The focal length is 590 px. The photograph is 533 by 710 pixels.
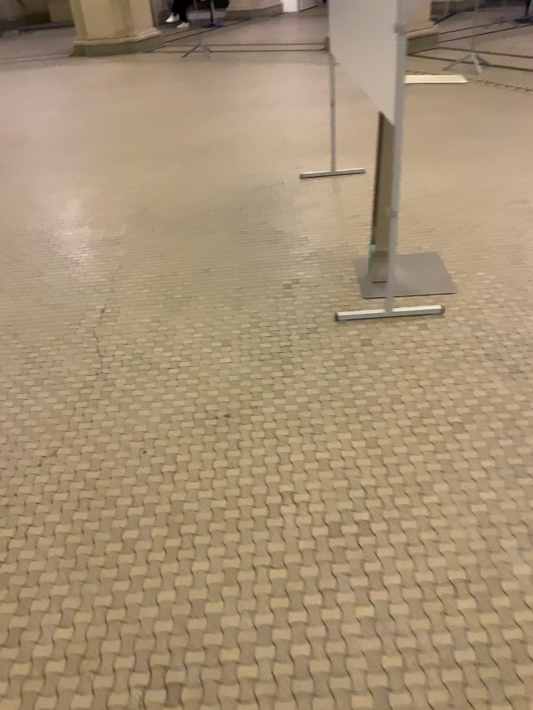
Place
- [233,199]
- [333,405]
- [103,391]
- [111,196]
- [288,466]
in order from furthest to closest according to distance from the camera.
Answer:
[111,196] → [233,199] → [103,391] → [333,405] → [288,466]

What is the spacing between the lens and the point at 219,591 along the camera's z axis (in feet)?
4.74

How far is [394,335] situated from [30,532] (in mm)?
1445

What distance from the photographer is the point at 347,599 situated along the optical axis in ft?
4.59

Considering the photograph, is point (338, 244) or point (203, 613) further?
point (338, 244)

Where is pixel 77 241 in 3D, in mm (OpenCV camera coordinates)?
(-1069, -605, 3355)

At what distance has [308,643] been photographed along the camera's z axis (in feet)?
4.31

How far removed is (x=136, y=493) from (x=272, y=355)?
779 mm

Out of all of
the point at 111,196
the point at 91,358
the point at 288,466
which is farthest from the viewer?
the point at 111,196

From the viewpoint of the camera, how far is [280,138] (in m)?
4.78

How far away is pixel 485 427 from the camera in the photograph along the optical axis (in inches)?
72.4

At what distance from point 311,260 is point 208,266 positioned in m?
0.51

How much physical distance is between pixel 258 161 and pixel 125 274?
1.82m

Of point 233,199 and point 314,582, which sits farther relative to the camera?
point 233,199

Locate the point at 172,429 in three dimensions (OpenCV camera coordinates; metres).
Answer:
(-0.31, 0.27, 1.96)

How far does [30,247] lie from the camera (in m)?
3.35

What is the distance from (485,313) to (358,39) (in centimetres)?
124

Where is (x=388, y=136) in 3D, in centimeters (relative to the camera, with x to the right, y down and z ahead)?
(50, -85, 238)

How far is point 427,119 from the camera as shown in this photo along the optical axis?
489cm

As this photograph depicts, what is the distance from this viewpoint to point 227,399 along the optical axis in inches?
81.2

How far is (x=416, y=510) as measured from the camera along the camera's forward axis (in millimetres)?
1602

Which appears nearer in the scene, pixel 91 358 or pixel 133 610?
pixel 133 610

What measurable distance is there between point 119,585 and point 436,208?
8.73 feet
